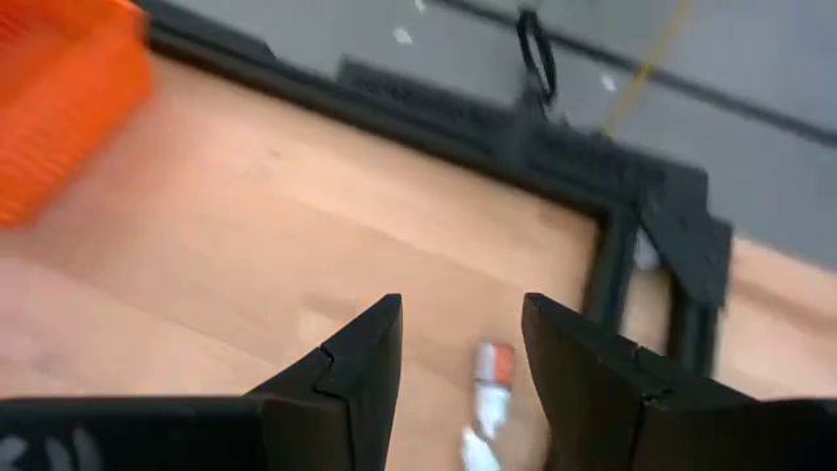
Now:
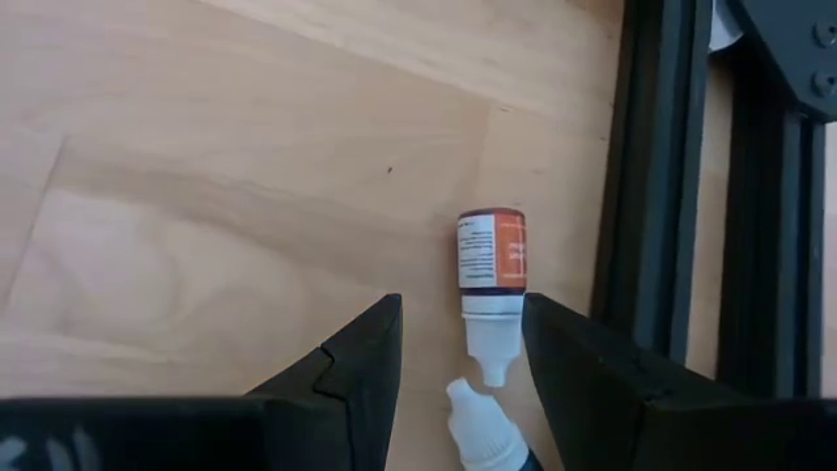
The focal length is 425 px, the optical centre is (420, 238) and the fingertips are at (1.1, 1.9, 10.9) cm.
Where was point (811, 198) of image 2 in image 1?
[705, 347]
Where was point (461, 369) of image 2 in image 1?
[469, 423]
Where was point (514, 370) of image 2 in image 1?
[500, 431]
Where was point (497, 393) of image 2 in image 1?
[489, 441]
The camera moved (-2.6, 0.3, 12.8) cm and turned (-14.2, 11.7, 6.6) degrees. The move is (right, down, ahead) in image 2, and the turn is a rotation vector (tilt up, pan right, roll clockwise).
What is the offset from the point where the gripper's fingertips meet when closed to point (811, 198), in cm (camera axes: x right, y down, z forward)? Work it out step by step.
In image 1: (705, 347)
Lens distortion: small
With the camera's turn undone = (705, 347) rotated by (14.2, -11.7, -6.6) degrees = (592, 209)
Disparity in x = 592 - 811 = -219 px
Pixels from centre = 592 - 420 = 172 px
Depth = (focal length · move right - pixels from centre · move ahead) / disparity = (425 · (-2.6) - 172 · 12.8) / (-219) = (-1105 - 2201.6) / (-219) = -3306.6 / (-219) = 15.1 cm
Right of the camera ≈ 14.1 cm
Down from the camera ≈ -1.4 cm
Offset = (right, down, depth) - fingertips = (14.1, -1.4, 15.1) - (1.1, 1.9, 10.9) = (13.0, -3.3, 4.2) cm
Would the fingertips close on that exact spot? no
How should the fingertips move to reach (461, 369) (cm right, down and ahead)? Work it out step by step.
In image 1: (469, 423)
Lens distortion: small
With the camera's turn undone = (469, 423) rotated by (14.2, -11.7, -6.6) degrees = (395, 306)
Disparity in x = 395 - 461 = -66 px
Pixels from centre = 395 - 420 = -25 px
Depth = (focal length · move right - pixels from centre · move ahead) / disparity = (425 · (-2.6) - (-25) · 12.8) / (-66) = (-1105 - (-320)) / (-66) = -785 / (-66) = 11.9 cm
Right of the camera = (x - centre x) · depth / focal length = (461 - 420) · 11.9 / 425 = 1.1 cm
Down from the camera = (y - centre y) · depth / focal length = (369 - 238) · 11.9 / 425 = 3.7 cm
Offset = (right, down, depth) - fingertips = (1.1, 3.7, 11.9) - (1.1, 1.9, 10.9) = (0.0, 1.8, 1.0) cm
Would the fingertips close on that exact spot? no
